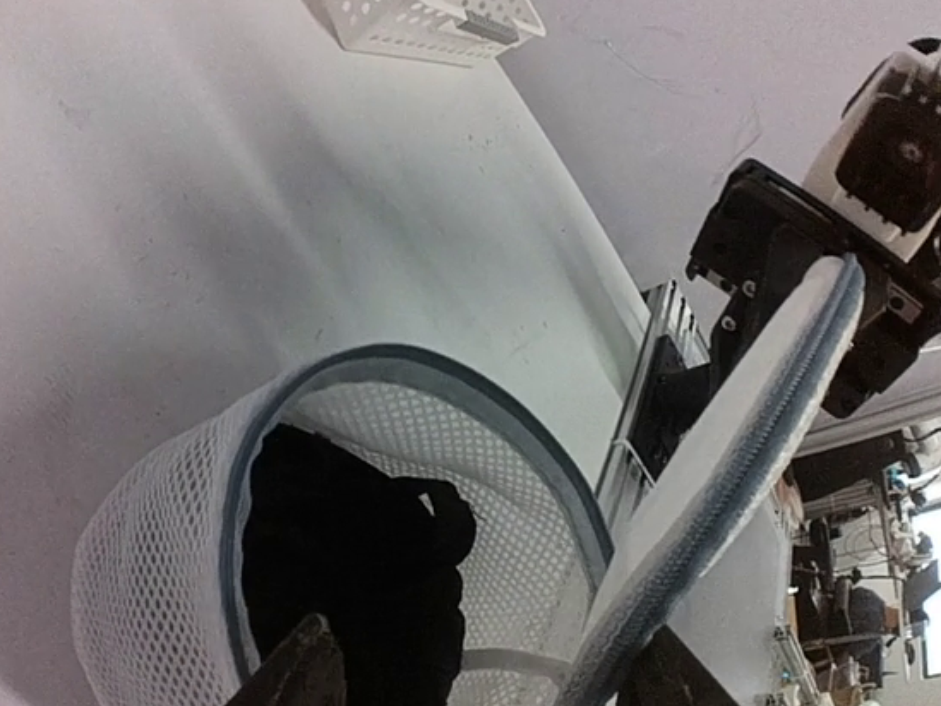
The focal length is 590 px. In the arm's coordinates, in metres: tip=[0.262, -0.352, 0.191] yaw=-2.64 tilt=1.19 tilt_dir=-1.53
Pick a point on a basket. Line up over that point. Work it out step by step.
Basket: pixel (436, 23)
Where the gripper would land: (482, 645)
Error right in the image: about 0.058 m (as if seen from straight overhead; perspective puts the point's pixel left of the landing spot)
Error up in the image: about 0.421 m
Image right, in the arm's axes = (cos(yaw), sin(yaw)) = (cos(-2.64), sin(-2.64)) = (-0.877, -0.481)
Image up, in the arm's axes = (-sin(yaw), cos(yaw)) = (0.481, -0.877)
Move = error right * image right + error up * image up = 0.058 * (-0.877, -0.481) + 0.421 * (0.481, -0.877) = (0.152, -0.397) m
Goal = tip + move = (0.262, -0.352) + (0.152, -0.397) = (0.414, -0.749) m
Distance to move = sqrt(0.152^2 + (-0.397)^2) = 0.425 m
Lined up to begin with (within 0.02 m)? 0.425 >= 0.02, so no
